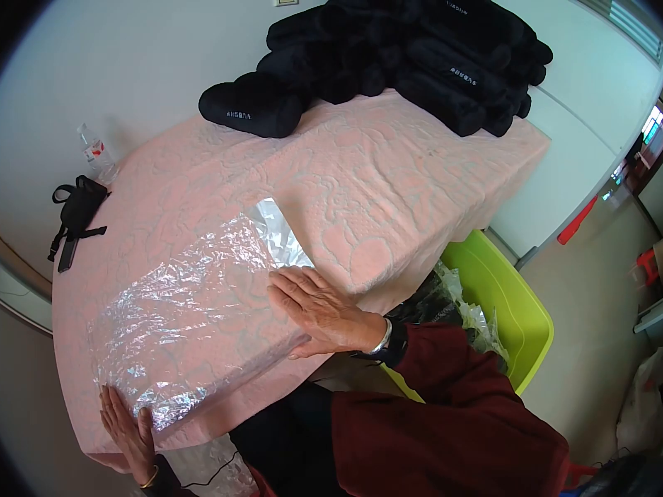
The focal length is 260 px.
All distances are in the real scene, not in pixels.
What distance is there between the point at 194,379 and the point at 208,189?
14.74 inches

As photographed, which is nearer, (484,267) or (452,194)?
(452,194)

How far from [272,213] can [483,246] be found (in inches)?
28.85

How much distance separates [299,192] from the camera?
1.585 feet

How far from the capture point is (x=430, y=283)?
0.788 m

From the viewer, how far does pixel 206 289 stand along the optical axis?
37.1 cm

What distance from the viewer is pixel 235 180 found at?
1.641 ft

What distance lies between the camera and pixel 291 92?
49.6cm

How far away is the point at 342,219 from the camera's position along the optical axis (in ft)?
1.472

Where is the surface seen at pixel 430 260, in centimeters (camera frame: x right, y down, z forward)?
(21.2, 2.4, 51.9)

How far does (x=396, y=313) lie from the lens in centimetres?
73.6

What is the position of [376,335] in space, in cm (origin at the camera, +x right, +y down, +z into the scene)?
(5.8, 11.4, 31.8)

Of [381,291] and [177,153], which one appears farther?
[177,153]

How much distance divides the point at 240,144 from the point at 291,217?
0.932 feet

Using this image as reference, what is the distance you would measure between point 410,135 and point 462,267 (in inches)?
22.65

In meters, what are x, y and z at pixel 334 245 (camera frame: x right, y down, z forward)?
(0.005, -0.004, 0.420)

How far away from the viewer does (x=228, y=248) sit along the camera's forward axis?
387mm

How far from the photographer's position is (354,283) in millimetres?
387

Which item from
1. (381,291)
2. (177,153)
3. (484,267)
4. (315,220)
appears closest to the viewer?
(315,220)

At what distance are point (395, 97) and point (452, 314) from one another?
73.4cm

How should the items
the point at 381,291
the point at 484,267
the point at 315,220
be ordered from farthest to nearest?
the point at 484,267
the point at 381,291
the point at 315,220

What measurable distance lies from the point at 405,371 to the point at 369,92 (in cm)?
78.5

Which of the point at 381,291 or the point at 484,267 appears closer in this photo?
the point at 381,291
